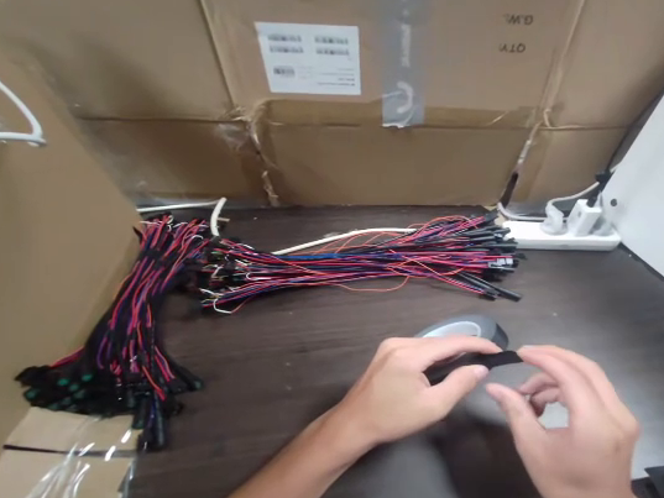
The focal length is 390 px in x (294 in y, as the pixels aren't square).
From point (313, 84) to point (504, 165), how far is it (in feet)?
0.939

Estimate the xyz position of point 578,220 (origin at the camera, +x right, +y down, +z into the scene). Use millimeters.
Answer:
(327, -52, 469)

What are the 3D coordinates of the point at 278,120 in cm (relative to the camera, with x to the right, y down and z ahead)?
(-5.7, -20.3, 50.4)

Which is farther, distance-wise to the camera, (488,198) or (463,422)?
(488,198)

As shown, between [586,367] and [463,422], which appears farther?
[463,422]

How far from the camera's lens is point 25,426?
13.37 inches

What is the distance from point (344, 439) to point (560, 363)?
0.496ft

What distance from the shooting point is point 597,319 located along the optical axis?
38.4cm

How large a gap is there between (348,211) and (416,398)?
453 millimetres

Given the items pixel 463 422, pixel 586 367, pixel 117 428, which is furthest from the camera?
pixel 117 428

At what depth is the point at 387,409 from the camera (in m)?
0.237

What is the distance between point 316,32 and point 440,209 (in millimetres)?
339

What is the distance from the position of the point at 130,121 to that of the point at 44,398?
0.405m

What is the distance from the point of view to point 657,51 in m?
0.402

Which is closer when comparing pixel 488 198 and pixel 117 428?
pixel 117 428

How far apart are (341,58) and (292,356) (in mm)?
413

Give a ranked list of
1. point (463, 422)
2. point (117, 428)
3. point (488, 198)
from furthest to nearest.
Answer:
point (488, 198) → point (117, 428) → point (463, 422)

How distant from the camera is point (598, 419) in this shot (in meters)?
0.184

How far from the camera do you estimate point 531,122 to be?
1.522 feet

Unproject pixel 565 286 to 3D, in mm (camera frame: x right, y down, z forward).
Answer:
(290, 61, 435)

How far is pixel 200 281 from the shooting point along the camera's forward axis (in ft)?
1.531

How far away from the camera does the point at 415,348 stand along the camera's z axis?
0.813 ft

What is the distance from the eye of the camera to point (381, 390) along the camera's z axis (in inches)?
9.56
